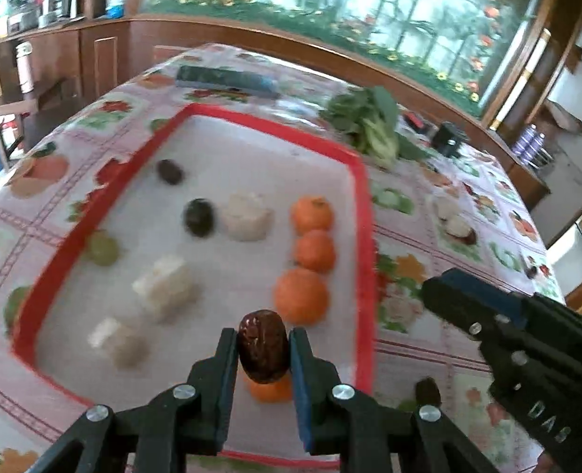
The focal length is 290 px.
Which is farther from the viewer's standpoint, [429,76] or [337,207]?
[429,76]

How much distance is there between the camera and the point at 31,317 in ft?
0.362

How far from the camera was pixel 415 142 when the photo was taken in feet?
1.629

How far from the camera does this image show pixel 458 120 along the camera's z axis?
1.179m

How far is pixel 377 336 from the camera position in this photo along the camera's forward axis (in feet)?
0.665

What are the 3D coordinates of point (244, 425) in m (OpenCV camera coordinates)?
(-0.024, 0.105, 0.134)

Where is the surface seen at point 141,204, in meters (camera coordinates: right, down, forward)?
(-0.117, -0.028, 0.206)

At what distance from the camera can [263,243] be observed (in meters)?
0.222

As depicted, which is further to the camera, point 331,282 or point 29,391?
point 331,282

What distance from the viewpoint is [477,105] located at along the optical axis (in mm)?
1150

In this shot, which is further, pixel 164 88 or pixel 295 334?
pixel 164 88

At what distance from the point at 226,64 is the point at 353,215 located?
1.324ft

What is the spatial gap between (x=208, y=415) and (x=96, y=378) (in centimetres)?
10.6

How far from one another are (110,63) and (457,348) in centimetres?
156.2

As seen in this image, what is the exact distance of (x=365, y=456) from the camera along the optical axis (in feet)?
0.166

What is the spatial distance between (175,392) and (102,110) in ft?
1.129

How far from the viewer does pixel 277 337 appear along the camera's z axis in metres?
0.111

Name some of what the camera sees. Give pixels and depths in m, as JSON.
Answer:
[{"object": "green grape", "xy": [103, 247], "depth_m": 0.159}, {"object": "brown date", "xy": [262, 352], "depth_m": 0.106}, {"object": "red tray", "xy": [365, 239], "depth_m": 0.230}]
